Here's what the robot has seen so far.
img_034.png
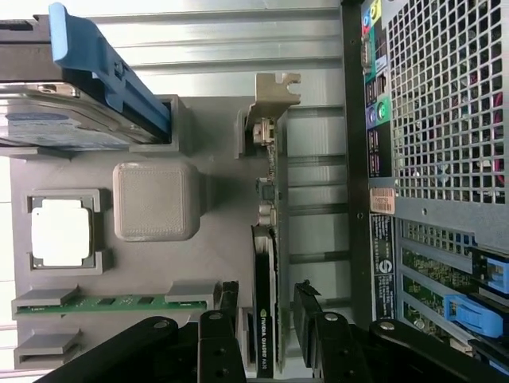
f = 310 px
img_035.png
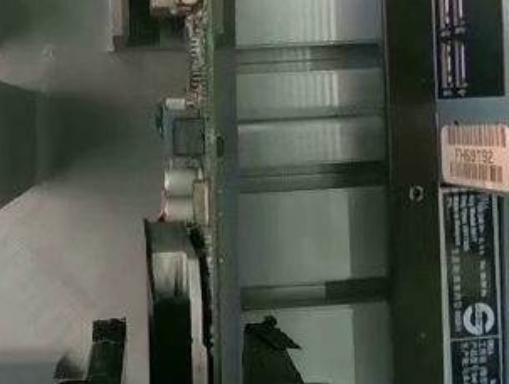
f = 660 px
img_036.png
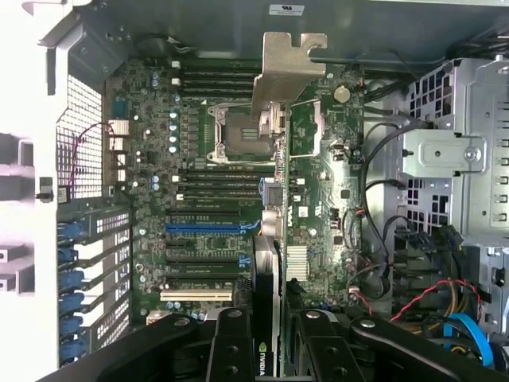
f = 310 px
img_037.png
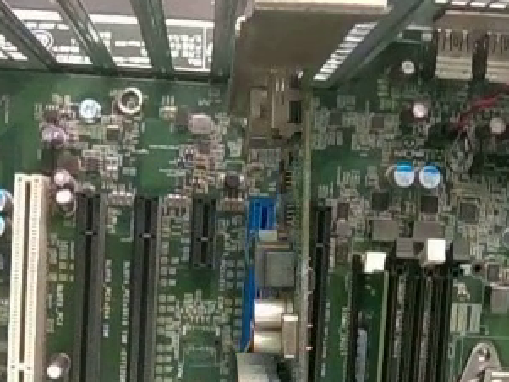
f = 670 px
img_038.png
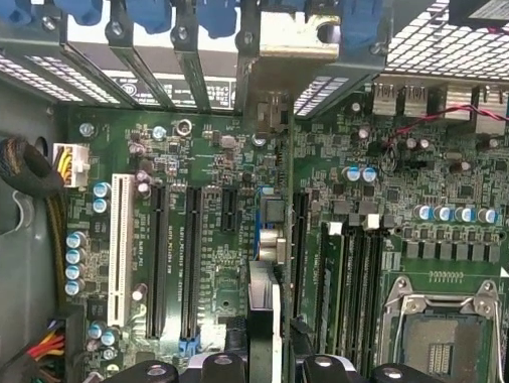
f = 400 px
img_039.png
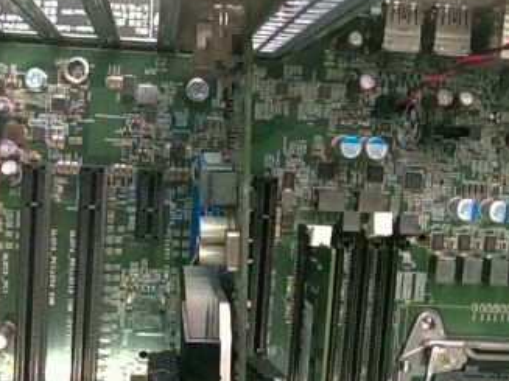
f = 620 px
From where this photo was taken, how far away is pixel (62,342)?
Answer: About 21.9 centimetres
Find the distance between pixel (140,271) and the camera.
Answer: About 22.3 centimetres
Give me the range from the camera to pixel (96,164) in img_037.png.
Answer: About 24.1 centimetres
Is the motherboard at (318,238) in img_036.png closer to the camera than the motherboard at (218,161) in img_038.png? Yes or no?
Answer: No
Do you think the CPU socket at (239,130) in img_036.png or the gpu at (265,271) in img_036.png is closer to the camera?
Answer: The gpu
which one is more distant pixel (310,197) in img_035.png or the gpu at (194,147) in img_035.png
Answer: Pixel (310,197) in img_035.png
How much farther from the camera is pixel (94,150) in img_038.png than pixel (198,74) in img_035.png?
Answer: 8.4 centimetres
